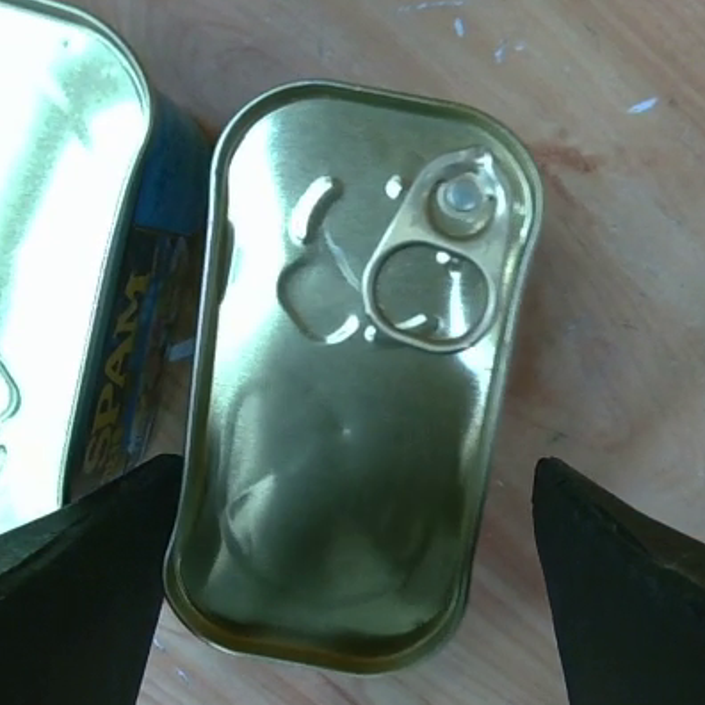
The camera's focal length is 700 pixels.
Q: What is the depth value of the rectangular gold-topped tin near (378, 216) (inches)? Digits only.
A: 4.5
Q: Can you estimate how long the rectangular gold-topped tin near (378, 216) is (inches)? Digits only.
A: 3.9
Q: How wide do my fingers need to spread to hold the rectangular gold-topped tin near (378, 216) (inches)? Digits only.
A: 2.1
